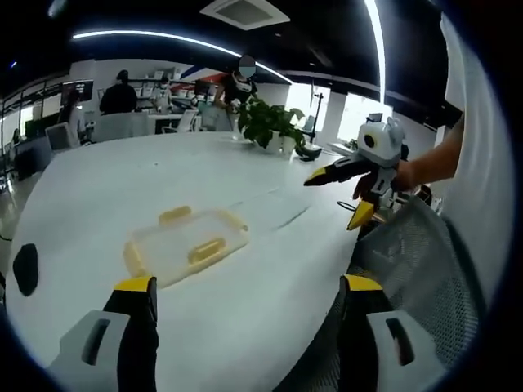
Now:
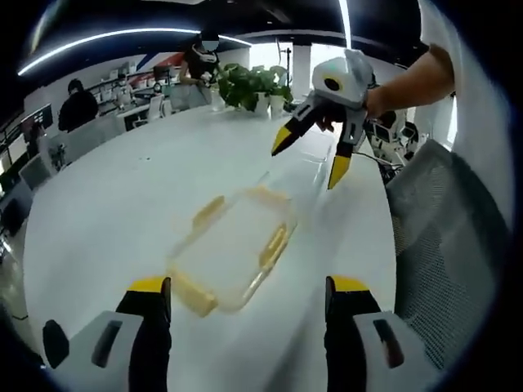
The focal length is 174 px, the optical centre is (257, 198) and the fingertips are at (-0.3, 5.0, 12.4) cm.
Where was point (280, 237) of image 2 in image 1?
[214, 247]
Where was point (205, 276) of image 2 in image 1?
[151, 258]
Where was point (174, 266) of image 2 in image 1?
[132, 243]
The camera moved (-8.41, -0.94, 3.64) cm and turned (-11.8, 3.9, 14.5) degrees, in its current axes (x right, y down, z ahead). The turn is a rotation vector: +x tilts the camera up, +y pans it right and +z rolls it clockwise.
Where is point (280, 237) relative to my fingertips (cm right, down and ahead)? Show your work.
In image 1: (214, 247)
Lens distortion: small
Corrected for the turn = (214, 247) rotated by (11.8, -3.9, -14.5) degrees = (212, 221)
Parallax in x = 212 - 280 = -68 px
Pixels from centre = 212 - 257 = -45 px
Depth = (focal length × move right - pixels from centre × move ahead) / parallax = (174 × (-8.41) - (-45) × 3.64) / (-68) = (-1463.34 - (-163.8)) / (-68) = -1299.54 / (-68) = 19.1 cm
Right of the camera ≈ 2.7 cm
Down from the camera ≈ 4.4 cm
Offset = (right, down, depth) - fingertips = (2.7, 4.4, 19.1) - (-0.3, 5.0, 12.4) = (3.0, -0.6, 6.7) cm
Would the fingertips close on that exact spot? no
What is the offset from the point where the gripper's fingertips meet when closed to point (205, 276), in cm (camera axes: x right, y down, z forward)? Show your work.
In image 1: (151, 258)
Lens distortion: too large to triangulate
Estimated depth ≈ 17.3 cm
Right of the camera ≈ -5.8 cm
Down from the camera ≈ 8.7 cm
Offset = (right, down, depth) - fingertips = (-5.8, 8.7, 17.3) - (-0.3, 5.0, 12.4) = (-5.5, 3.7, 4.9) cm
Would the fingertips close on that exact spot? no
